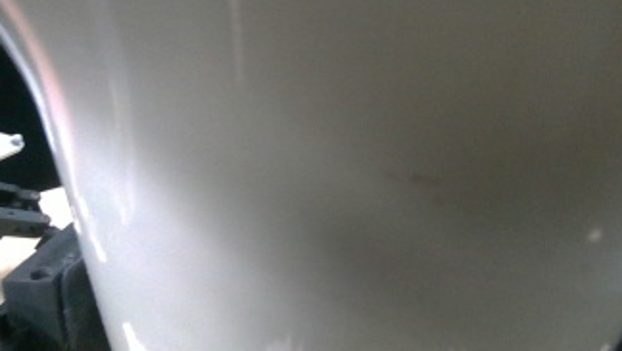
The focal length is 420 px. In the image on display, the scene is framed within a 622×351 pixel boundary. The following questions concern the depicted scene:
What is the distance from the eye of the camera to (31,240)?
0.302 m

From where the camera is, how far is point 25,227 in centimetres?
28.2

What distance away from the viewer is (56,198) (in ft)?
1.317

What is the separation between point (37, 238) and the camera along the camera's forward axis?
0.299 meters

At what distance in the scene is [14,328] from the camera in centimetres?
6.4

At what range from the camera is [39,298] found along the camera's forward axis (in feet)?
0.204
